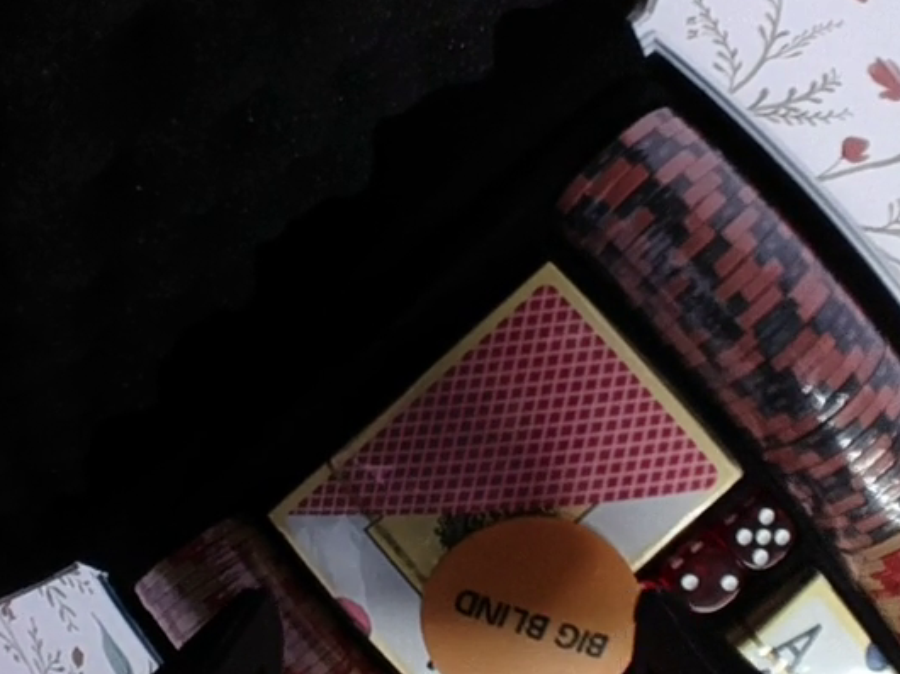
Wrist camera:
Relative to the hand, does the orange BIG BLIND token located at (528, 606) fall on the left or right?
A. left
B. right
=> B.
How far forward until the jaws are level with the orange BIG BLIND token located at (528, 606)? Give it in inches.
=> 0.6 inches
